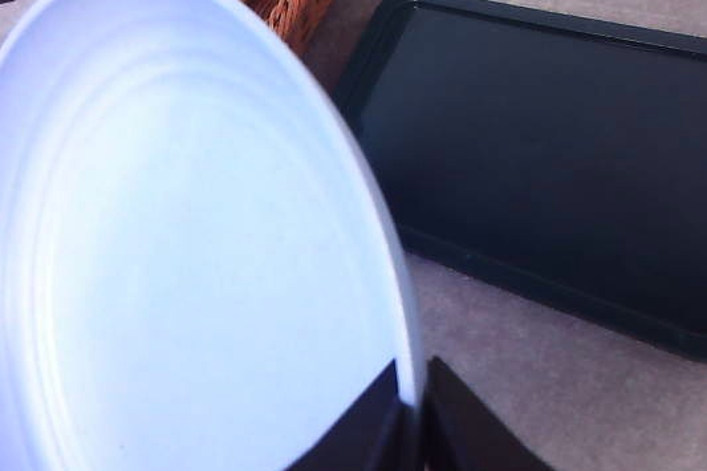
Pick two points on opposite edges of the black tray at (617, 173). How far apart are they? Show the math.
Real size ≈ 16.2 cm
Edge pixels: (523, 293), (611, 24)
Apparent size = √((611 − 523)² + (293 − 24)²) = 283 px
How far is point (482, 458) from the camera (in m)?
0.080
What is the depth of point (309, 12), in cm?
38.6
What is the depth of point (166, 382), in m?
0.174
